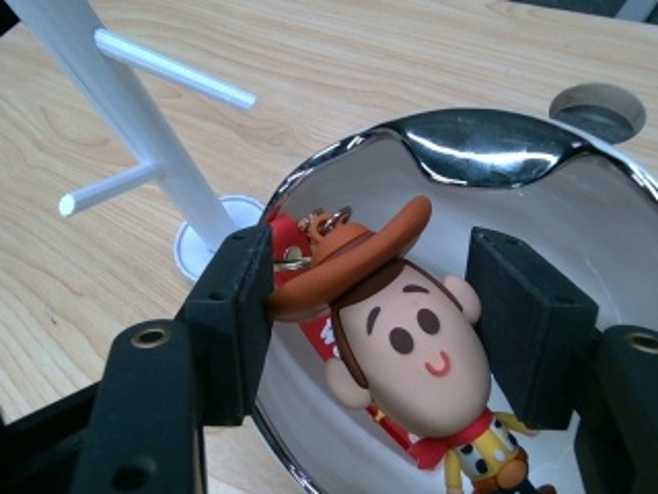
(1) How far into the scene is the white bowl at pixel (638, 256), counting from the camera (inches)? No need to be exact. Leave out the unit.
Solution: 5
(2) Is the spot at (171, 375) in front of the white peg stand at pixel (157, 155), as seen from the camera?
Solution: Yes
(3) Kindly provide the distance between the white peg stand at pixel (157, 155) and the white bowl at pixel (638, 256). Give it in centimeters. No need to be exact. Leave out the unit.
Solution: 17
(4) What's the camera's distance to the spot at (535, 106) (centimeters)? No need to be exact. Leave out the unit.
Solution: 27
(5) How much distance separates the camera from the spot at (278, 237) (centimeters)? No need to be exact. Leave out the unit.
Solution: 13
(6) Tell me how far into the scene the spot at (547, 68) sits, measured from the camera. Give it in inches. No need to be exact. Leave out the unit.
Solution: 11
